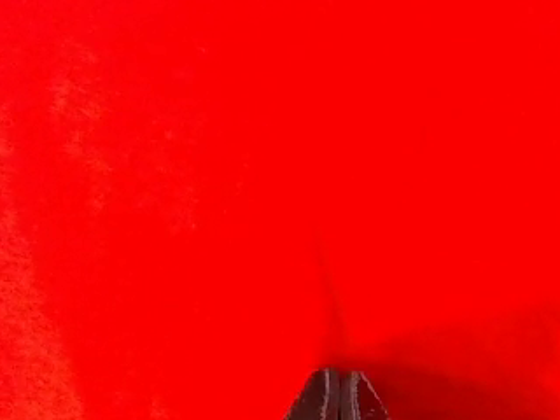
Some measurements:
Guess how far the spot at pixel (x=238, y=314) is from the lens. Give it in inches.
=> Approximately 6.0 inches.
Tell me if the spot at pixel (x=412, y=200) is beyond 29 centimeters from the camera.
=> no
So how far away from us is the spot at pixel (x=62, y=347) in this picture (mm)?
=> Roughly 172 millimeters from the viewpoint.
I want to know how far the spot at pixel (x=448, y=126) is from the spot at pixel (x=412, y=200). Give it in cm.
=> 1.6 centimeters or so.
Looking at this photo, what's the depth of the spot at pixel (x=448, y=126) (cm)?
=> That's 13.0 centimeters.
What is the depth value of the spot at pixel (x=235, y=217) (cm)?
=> Around 14.8 centimeters.
